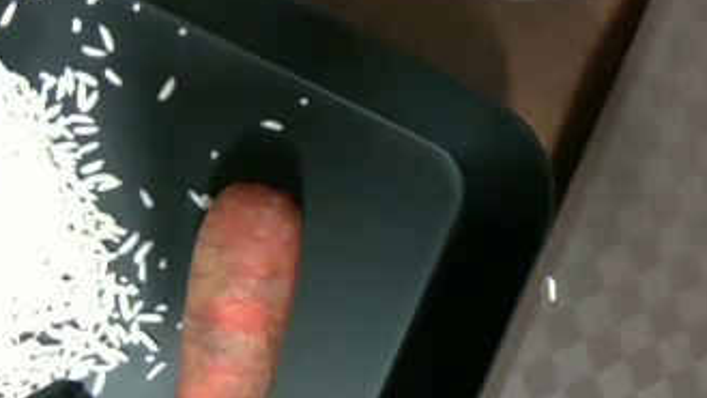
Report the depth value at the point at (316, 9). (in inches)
6.8 in
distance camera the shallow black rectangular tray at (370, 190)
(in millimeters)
209 mm
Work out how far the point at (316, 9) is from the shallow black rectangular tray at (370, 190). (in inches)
2.3 in
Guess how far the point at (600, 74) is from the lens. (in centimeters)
22.7 cm
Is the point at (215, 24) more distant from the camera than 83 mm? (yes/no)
yes
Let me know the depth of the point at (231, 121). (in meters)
0.199 m
